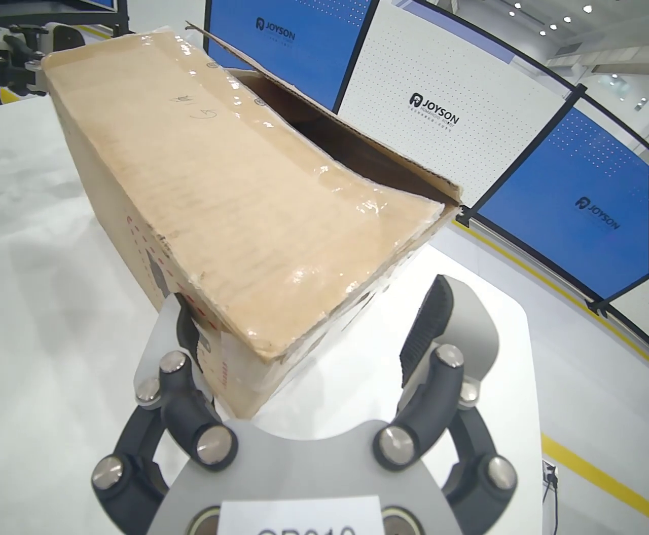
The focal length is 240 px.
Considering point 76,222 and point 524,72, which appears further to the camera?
point 524,72

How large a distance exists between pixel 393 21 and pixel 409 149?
3.028 feet

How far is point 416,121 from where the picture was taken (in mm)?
1924

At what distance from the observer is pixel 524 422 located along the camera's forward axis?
0.305 m

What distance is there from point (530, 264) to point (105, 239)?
109.52 inches

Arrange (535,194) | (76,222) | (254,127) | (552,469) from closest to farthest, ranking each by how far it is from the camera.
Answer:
1. (254,127)
2. (76,222)
3. (552,469)
4. (535,194)

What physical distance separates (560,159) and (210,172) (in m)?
2.547

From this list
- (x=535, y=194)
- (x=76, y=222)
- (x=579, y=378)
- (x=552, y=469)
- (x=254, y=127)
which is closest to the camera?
(x=254, y=127)

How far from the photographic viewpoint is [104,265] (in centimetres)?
26.1

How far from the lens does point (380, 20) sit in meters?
1.611

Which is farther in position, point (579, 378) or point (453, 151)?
point (453, 151)

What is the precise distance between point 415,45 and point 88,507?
2.498 metres

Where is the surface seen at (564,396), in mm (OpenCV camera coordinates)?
(1391, 679, 1270)

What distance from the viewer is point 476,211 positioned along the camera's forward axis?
213.4cm

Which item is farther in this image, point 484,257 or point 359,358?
point 484,257

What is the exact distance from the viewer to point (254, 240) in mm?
111

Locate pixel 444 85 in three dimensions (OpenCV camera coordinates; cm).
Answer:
(96.4, -140.2, 170.0)

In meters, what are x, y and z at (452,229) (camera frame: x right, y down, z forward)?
(1.124, -0.350, 1.971)

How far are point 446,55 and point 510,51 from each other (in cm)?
40.7

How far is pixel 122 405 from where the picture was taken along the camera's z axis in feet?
0.649

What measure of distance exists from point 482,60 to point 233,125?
228.1cm

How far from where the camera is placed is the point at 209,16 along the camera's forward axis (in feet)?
6.702

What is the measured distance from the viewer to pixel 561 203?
70.89 inches
